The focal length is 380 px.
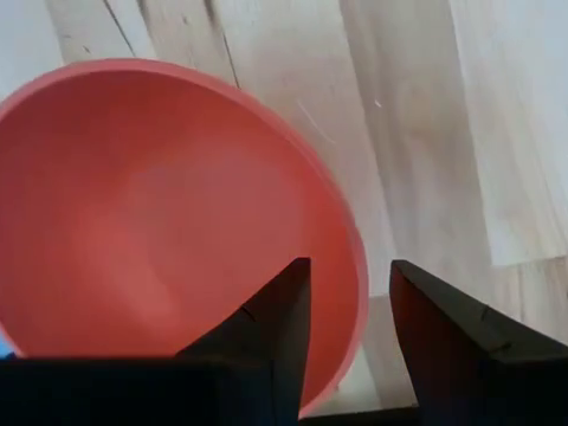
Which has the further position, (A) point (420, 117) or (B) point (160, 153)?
(B) point (160, 153)

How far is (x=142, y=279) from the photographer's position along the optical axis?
0.206 m

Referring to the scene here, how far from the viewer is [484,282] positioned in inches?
7.30

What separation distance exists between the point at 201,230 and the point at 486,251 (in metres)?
0.146

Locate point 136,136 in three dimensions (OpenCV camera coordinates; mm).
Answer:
(-65, -34, 176)

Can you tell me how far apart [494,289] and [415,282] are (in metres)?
0.127

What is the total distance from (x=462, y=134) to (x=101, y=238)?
0.178 meters

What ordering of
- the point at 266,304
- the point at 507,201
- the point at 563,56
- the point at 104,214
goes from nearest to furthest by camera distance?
the point at 266,304 → the point at 563,56 → the point at 507,201 → the point at 104,214

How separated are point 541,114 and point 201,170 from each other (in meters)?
0.157

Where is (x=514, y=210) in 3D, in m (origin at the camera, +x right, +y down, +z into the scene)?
(0.108, -0.001, 0.171)

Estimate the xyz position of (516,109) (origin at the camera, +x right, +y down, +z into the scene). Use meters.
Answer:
(0.100, -0.045, 0.156)

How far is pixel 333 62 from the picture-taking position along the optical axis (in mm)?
167

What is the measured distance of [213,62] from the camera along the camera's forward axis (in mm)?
179

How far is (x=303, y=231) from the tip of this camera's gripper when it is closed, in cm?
8.8

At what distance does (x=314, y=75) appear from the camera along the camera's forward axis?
0.171 meters

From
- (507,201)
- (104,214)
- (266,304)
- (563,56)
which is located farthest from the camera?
(104,214)

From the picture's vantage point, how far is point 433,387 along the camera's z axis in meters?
0.076

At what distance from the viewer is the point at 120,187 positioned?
0.193 metres

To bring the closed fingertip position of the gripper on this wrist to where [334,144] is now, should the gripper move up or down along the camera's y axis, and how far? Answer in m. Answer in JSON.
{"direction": "up", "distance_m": 0.051}

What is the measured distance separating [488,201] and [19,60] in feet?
0.783

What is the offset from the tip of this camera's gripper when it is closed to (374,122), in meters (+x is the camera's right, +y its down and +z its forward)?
(0.022, -0.060, 0.064)

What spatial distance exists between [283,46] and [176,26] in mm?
50

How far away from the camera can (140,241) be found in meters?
0.206

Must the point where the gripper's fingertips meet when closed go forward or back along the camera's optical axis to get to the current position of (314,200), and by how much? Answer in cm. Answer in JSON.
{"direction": "forward", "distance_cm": 7.8}

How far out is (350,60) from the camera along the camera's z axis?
165 millimetres

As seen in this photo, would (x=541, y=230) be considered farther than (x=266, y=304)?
Yes
